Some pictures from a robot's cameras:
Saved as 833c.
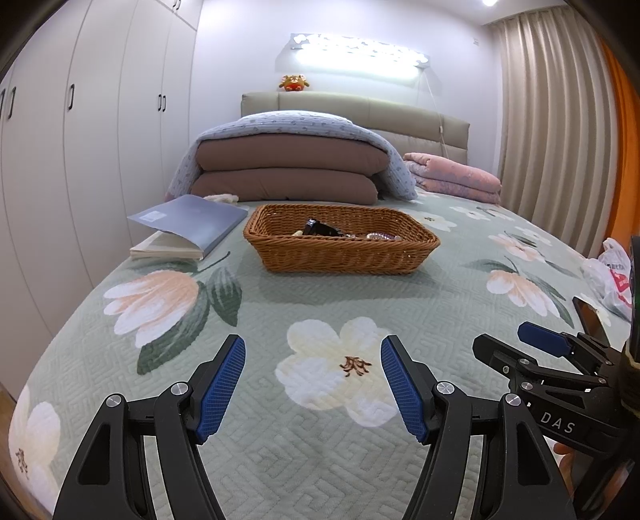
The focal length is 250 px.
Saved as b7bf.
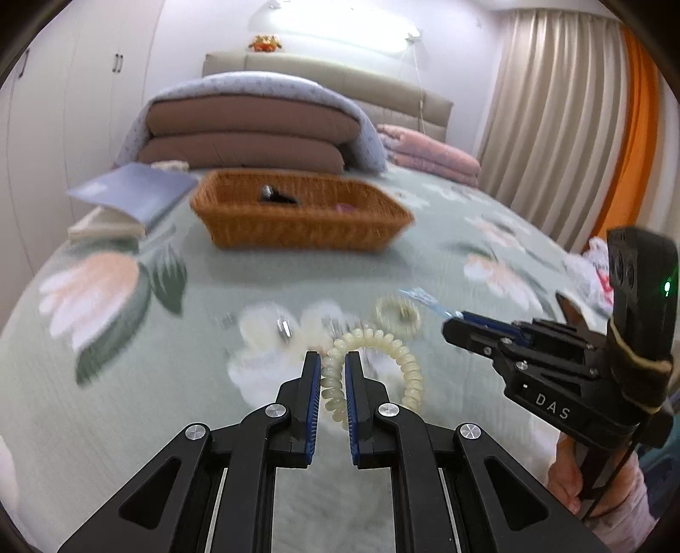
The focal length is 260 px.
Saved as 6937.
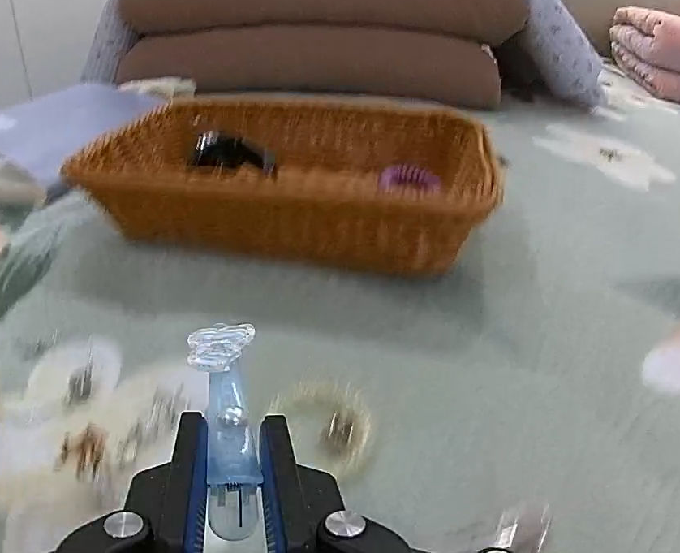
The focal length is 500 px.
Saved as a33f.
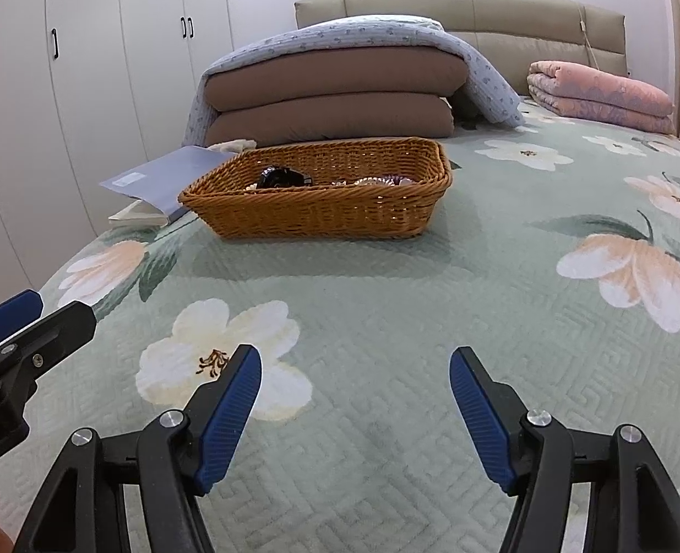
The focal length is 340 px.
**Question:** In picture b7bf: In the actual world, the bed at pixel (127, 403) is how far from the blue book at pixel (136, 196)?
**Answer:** Around 340 mm.

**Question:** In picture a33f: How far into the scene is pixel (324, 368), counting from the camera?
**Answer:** Around 205 mm.

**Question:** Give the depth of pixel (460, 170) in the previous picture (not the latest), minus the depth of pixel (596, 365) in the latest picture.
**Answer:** 195 mm.

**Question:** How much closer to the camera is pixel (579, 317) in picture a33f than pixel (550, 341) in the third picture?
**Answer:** 53 mm.

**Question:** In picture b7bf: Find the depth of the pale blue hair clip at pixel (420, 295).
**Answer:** Around 301 mm.

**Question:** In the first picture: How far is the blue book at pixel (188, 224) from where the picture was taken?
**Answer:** Around 413 mm.

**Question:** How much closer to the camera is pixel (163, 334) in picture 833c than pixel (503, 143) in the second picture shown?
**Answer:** 1354 mm.

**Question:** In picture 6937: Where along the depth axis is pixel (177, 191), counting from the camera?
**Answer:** Around 272 mm.

